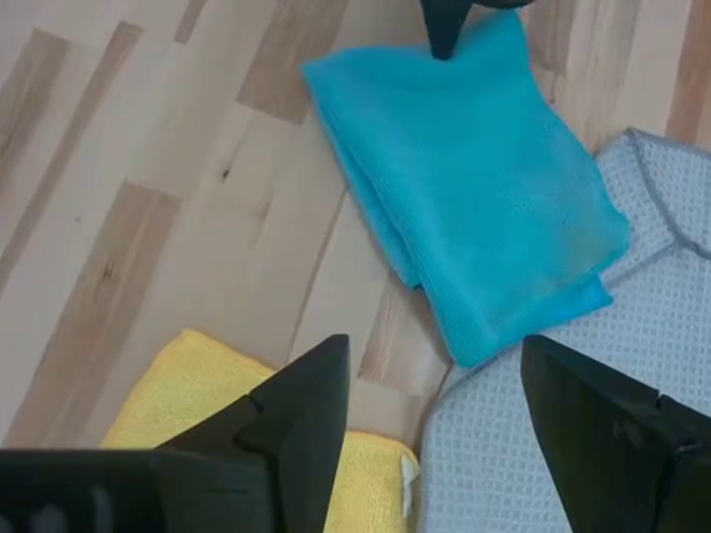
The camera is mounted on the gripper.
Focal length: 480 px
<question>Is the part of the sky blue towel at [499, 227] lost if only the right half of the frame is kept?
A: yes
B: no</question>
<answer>B</answer>
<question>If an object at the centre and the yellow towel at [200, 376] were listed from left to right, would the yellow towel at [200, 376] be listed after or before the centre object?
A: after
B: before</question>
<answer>B</answer>
